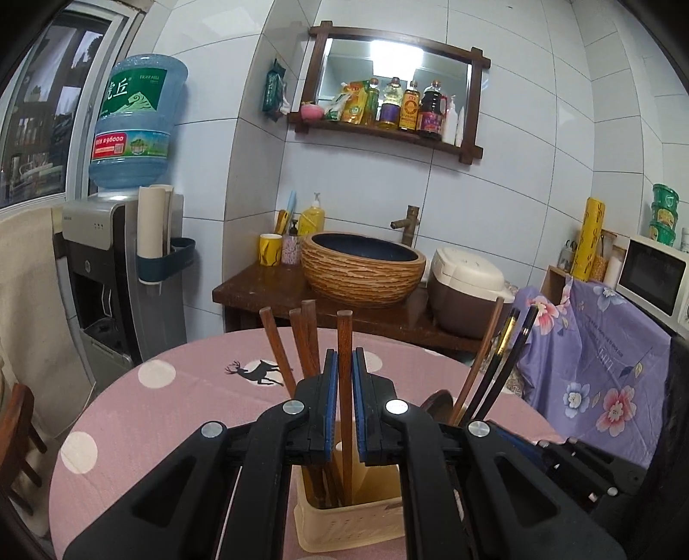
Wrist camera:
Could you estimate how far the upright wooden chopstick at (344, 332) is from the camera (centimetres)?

12.1 cm

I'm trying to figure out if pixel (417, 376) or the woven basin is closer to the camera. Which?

pixel (417, 376)

